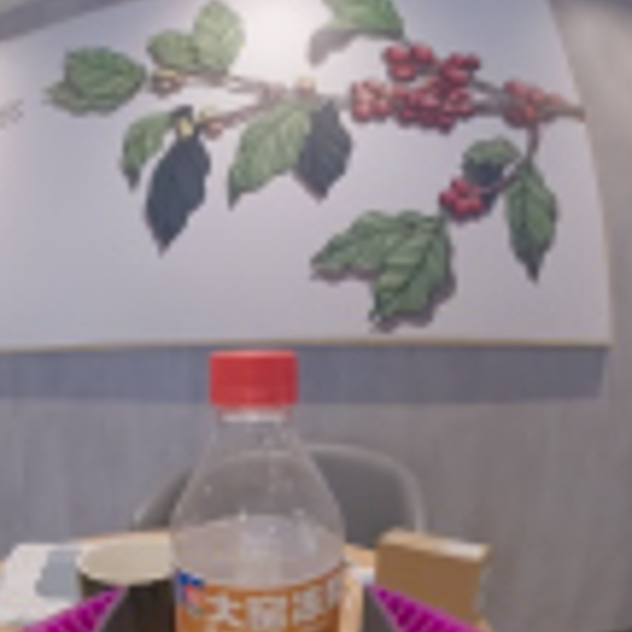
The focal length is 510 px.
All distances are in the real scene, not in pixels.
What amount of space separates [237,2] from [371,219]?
84.1 cm

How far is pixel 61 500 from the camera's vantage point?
142.9cm

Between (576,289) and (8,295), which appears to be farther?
(8,295)

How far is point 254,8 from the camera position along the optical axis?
139.5 centimetres

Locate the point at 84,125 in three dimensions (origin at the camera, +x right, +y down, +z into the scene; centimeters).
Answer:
(-69.4, -62.9, 142.2)

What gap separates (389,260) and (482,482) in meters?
0.667

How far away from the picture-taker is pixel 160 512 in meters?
1.029

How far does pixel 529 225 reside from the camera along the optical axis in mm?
1329

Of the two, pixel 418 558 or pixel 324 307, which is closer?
pixel 418 558

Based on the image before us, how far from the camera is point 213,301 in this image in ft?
4.500

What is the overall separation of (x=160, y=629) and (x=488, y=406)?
1215 millimetres

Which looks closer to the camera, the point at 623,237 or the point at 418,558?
the point at 418,558

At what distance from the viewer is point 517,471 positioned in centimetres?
134.2

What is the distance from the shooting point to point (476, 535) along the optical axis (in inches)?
52.85

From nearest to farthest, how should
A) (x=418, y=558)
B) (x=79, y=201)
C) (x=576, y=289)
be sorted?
(x=418, y=558) < (x=576, y=289) < (x=79, y=201)

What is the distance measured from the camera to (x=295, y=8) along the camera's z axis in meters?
1.385

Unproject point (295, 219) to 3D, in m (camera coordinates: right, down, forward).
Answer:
(-0.050, -0.261, 1.362)

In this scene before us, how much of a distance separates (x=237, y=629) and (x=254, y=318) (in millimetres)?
1237

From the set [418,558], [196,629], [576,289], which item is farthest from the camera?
[576,289]

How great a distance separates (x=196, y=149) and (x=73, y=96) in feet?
1.658

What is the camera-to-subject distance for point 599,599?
4.326 ft

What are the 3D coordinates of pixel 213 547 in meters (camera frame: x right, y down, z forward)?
(-0.031, 0.071, 0.144)

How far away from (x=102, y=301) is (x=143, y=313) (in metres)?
0.137
